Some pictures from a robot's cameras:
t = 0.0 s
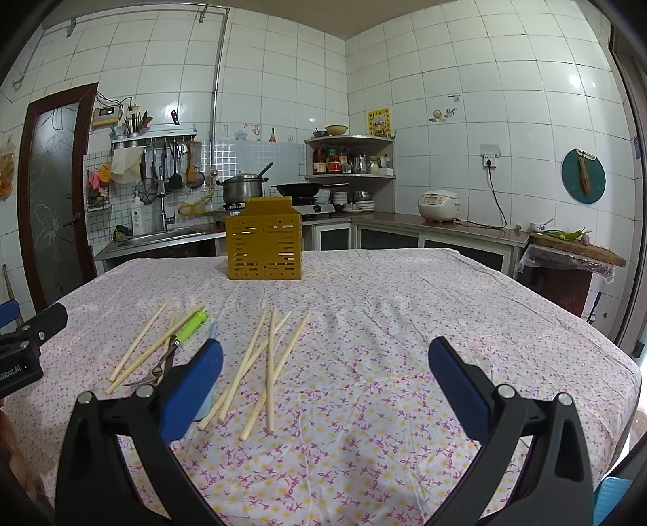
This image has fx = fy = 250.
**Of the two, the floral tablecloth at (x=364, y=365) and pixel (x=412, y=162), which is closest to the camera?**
floral tablecloth at (x=364, y=365)

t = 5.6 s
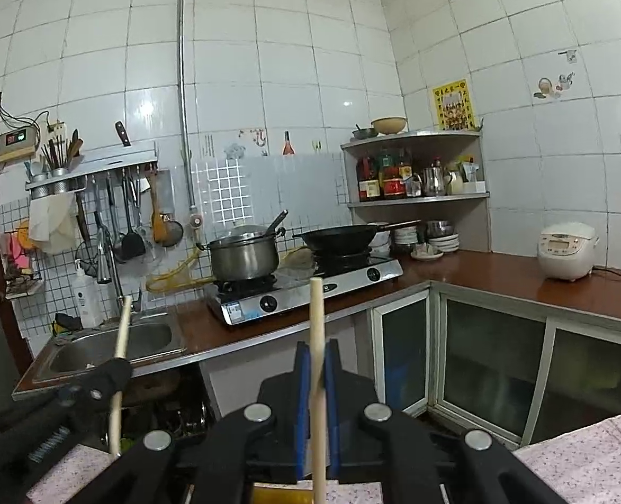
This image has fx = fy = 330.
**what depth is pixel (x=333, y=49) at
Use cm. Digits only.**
161.9

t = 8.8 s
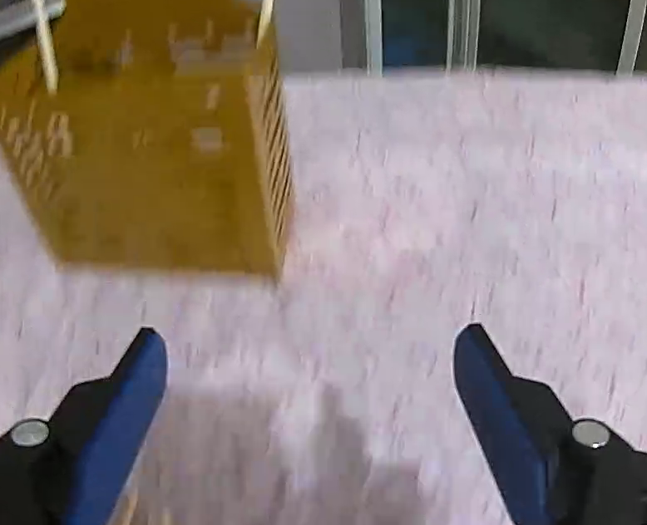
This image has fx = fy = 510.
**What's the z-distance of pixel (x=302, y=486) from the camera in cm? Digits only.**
20.7

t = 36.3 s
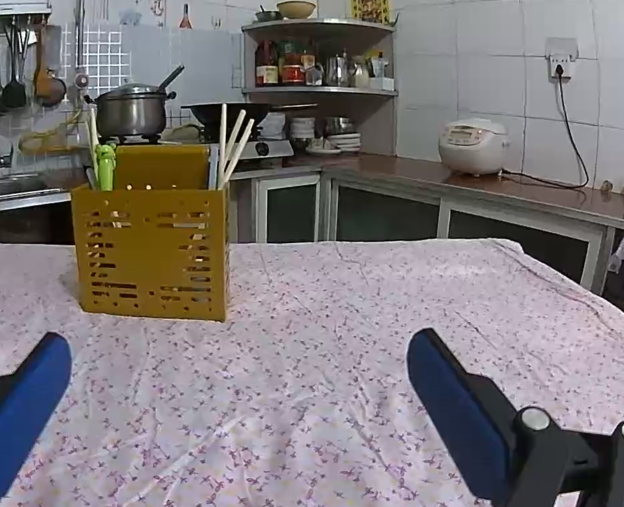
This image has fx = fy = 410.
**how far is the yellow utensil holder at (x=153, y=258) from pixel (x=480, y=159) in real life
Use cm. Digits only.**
125.7

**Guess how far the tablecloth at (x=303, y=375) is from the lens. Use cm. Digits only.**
31.9

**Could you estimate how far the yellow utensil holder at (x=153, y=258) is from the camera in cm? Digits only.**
36.8

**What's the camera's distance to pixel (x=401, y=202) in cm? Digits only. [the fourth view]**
135.8

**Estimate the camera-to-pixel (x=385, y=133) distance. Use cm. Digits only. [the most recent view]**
196.5

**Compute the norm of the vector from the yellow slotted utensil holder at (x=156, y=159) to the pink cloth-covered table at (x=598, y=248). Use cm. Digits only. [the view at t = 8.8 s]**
25.7

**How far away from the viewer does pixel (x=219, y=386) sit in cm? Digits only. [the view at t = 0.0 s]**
20.2

